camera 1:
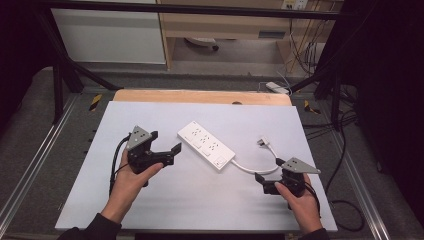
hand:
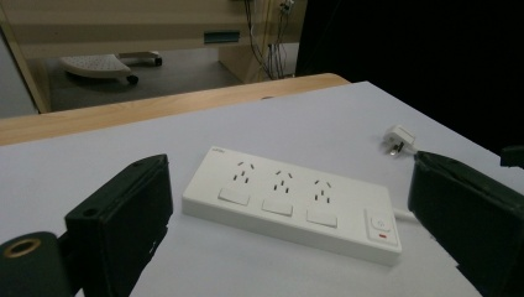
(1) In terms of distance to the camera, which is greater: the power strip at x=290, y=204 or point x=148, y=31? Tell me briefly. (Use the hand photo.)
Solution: point x=148, y=31
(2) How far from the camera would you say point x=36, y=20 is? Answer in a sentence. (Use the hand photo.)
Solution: Its depth is about 1050 mm.
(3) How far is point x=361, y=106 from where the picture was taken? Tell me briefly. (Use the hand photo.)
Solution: Roughly 514 mm.
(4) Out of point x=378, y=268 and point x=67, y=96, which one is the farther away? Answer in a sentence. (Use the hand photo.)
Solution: The farther one is point x=67, y=96.
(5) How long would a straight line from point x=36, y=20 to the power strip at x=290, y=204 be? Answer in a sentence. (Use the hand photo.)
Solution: The distance is about 1331 mm.
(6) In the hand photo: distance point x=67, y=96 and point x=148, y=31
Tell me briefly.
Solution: ~660 mm
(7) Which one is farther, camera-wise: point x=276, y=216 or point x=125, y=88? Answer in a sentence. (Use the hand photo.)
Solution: Point x=125, y=88 is the farther one.
